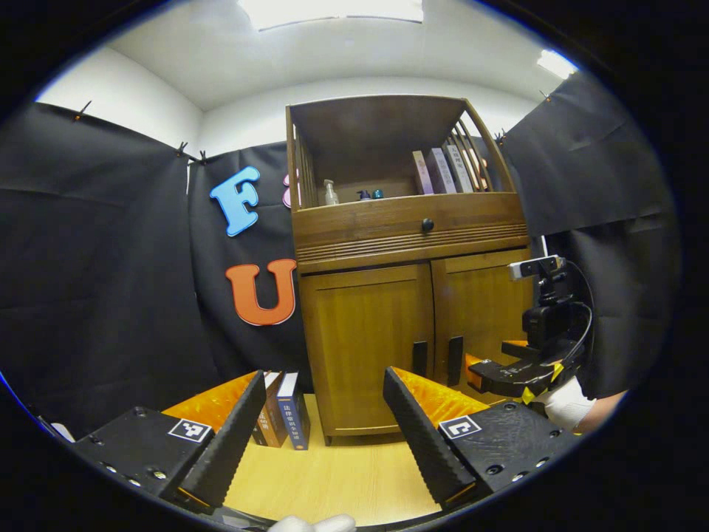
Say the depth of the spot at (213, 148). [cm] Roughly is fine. 119 centimetres.
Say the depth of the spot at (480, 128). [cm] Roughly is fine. 50 centimetres.
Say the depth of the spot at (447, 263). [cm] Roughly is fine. 46 centimetres.
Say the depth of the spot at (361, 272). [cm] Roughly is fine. 47 centimetres.
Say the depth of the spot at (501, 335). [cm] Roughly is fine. 46 centimetres.
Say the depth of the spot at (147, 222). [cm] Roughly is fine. 65 centimetres.
